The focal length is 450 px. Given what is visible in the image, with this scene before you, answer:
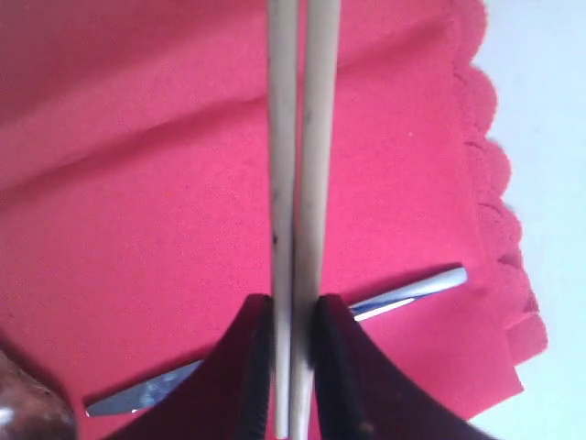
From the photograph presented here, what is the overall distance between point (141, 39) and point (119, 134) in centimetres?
4.0

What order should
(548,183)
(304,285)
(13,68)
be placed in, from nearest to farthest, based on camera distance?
(304,285), (13,68), (548,183)

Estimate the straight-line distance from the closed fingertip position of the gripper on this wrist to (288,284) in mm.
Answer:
22

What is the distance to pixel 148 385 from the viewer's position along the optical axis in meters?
0.23

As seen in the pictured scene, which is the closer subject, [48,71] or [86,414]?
[48,71]

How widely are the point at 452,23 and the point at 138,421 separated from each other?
0.655 ft

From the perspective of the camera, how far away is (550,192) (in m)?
0.24

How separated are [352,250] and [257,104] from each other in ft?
0.28

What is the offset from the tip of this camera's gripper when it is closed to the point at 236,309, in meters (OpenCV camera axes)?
(-0.029, 0.020, 0.105)

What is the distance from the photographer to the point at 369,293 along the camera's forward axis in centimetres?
23.8

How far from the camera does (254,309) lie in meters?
0.10

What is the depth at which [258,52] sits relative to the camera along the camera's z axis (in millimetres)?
193

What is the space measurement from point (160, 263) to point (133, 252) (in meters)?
0.01

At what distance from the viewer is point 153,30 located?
183 mm

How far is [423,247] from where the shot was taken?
234mm

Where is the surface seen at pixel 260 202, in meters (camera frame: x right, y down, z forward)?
(-0.014, 0.000, 0.213)

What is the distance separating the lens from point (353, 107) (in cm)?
20.7

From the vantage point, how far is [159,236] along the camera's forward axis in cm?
20.8

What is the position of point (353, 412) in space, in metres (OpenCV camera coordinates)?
(0.009, 0.031, 0.067)

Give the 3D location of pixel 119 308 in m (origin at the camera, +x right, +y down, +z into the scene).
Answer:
(-0.081, 0.051, 0.216)

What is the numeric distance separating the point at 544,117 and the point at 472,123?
41mm

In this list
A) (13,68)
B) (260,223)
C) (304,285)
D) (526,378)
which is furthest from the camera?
(526,378)

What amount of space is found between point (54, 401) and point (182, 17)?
7.52 inches

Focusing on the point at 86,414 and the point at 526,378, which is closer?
the point at 86,414

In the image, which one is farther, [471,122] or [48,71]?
[471,122]

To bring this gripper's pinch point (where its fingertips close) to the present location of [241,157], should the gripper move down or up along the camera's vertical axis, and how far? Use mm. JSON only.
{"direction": "up", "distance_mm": 54}

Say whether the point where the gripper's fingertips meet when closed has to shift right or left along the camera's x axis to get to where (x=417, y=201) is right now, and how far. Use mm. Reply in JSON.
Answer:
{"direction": "right", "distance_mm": 62}
